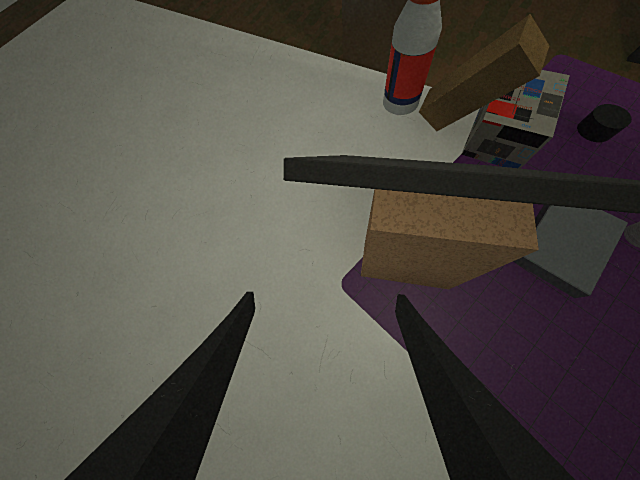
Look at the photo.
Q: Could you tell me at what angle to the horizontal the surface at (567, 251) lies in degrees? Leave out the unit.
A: 0
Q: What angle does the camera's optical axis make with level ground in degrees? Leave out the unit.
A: 68
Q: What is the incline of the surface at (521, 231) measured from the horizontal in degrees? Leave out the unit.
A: 0
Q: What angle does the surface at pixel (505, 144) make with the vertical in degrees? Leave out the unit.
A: 0
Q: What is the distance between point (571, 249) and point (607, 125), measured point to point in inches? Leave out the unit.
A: 6.2
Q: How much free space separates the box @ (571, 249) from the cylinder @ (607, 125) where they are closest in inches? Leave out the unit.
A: 3.9
